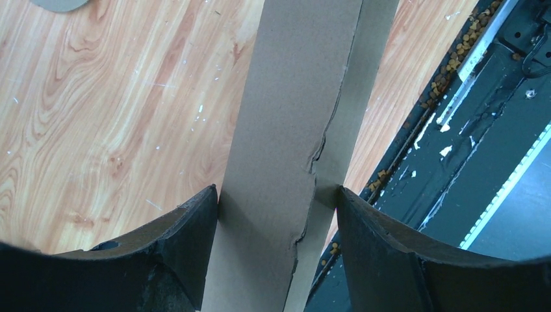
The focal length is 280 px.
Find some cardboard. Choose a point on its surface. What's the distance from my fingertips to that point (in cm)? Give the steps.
Where the fingertips would meet: at (277, 191), depth ≈ 14.9 cm
Cardboard: at (305, 100), depth ≈ 11.6 cm
Forward = object depth - fingertip depth = 11.6 - 14.9 = -3.3 cm
Right of the fingertips ≈ 1.2 cm
Down from the fingertips ≈ -4.1 cm
Straight-line distance = sqrt(forward^2 + right^2 + down^2) = sqrt((-3.3)^2 + 1.2^2 + (-4.1)^2) = 5.4 cm
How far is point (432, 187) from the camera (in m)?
0.330
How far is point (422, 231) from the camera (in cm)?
33.6
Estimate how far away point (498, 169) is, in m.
0.322
